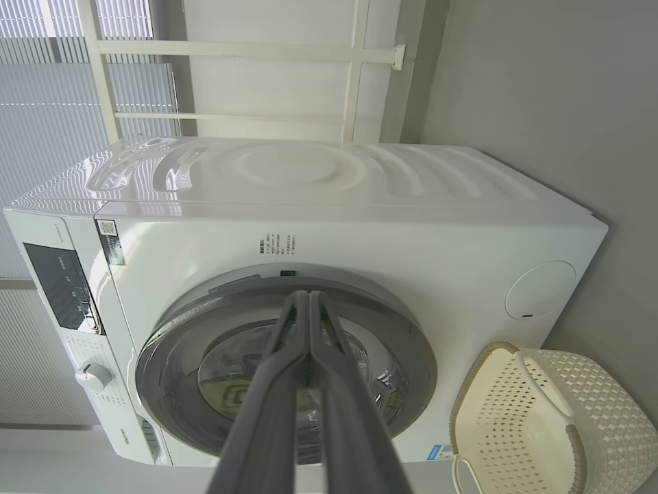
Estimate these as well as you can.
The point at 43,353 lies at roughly one hundred thirty-nine centimetres from the camera.
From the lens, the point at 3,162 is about one hundred centimetres away.
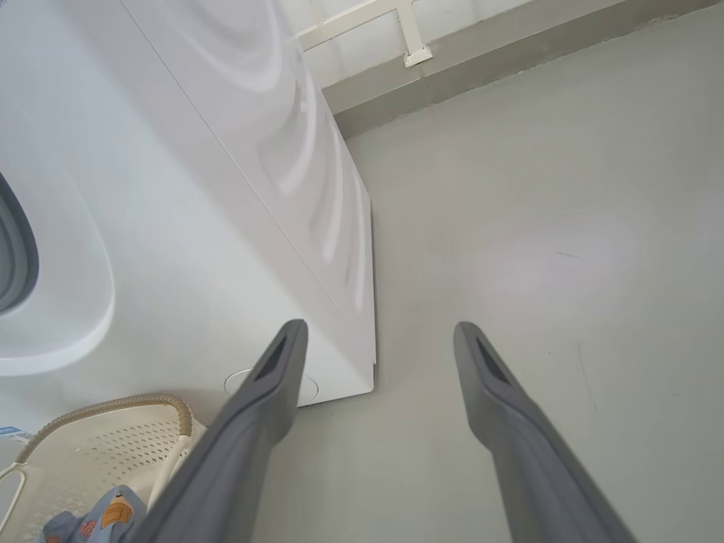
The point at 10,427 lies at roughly forty-eight centimetres from the camera.
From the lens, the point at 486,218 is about fifty-four centimetres away.
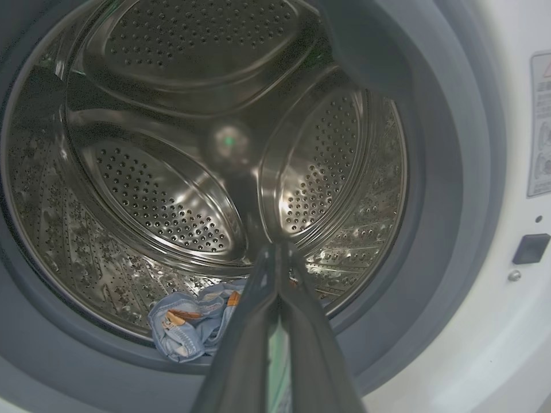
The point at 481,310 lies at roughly sixteen centimetres from the camera.
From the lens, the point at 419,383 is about eighteen centimetres away.
